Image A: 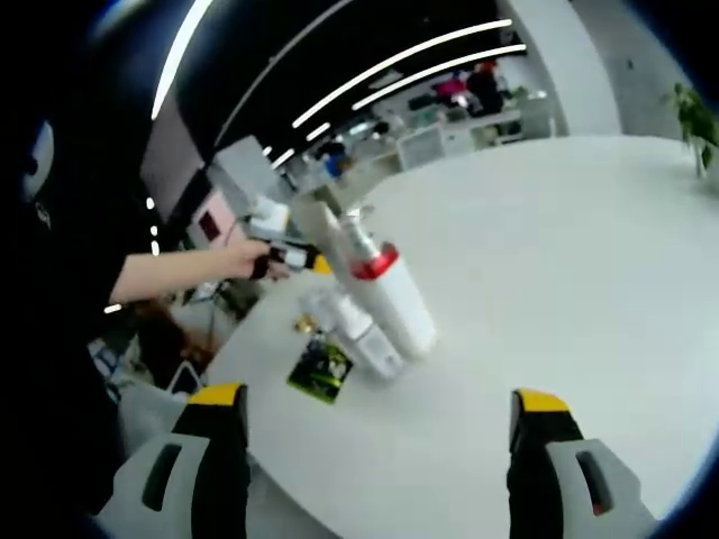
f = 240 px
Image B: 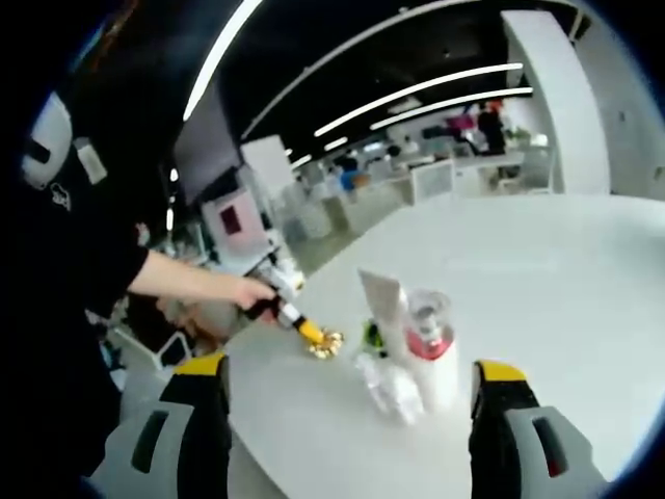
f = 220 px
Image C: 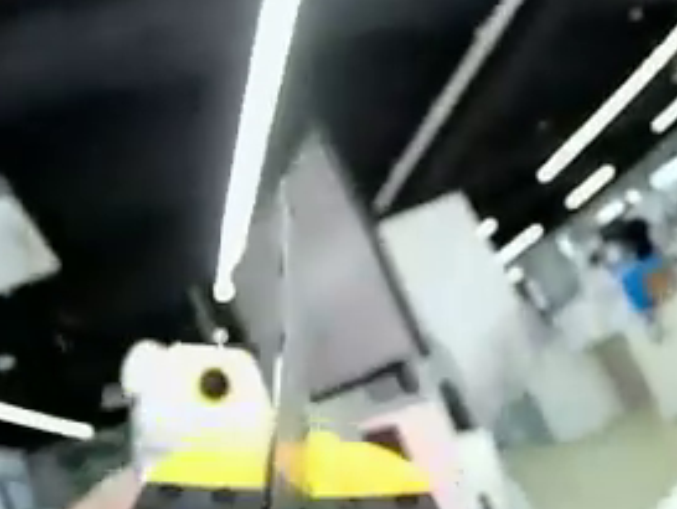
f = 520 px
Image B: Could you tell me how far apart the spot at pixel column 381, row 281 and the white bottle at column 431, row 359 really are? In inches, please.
~3.4 in
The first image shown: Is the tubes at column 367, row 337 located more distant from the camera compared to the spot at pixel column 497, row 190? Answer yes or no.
no
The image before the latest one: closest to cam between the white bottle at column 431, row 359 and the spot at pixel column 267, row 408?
the white bottle at column 431, row 359
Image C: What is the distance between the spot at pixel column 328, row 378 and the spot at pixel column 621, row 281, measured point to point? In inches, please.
~101.7 in
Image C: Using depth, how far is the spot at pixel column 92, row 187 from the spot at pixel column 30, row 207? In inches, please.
~15.7 in
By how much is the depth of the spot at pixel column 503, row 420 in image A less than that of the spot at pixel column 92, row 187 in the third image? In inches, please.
104.3 in
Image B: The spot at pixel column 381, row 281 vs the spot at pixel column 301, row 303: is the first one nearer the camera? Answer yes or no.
yes
